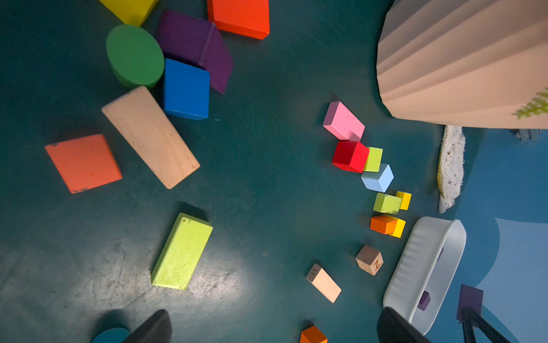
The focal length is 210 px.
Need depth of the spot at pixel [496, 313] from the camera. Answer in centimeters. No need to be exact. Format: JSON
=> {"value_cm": 51}
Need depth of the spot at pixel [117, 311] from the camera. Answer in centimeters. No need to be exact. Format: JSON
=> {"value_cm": 17}
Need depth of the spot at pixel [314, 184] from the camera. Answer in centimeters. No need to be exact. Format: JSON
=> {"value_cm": 27}
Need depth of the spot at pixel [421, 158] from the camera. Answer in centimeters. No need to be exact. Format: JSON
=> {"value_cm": 42}
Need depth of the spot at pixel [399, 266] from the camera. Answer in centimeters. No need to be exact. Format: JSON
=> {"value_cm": 43}
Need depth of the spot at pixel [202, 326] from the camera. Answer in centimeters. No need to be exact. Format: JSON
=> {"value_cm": 21}
